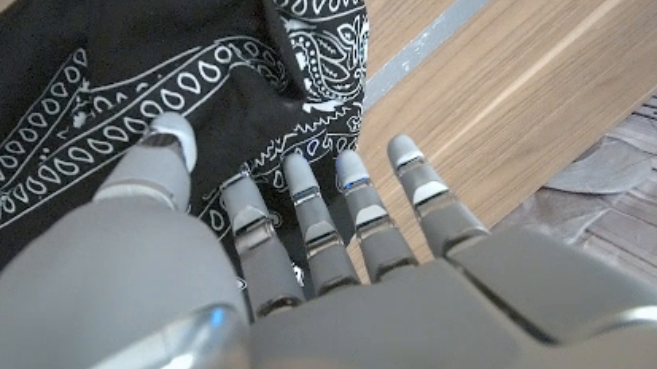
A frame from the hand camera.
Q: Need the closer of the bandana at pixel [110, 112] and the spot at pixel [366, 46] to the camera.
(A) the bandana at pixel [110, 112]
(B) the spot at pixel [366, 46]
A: (A)
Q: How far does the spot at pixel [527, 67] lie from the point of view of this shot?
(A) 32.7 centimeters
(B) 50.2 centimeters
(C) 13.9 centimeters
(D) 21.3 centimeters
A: (A)
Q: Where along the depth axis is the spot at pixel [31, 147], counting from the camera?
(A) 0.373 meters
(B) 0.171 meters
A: (B)
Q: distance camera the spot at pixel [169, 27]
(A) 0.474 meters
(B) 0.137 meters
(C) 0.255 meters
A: (B)
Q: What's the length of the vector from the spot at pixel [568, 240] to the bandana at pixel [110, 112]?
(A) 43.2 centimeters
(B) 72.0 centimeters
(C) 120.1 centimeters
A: (A)
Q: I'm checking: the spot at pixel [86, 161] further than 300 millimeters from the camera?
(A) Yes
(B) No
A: (B)
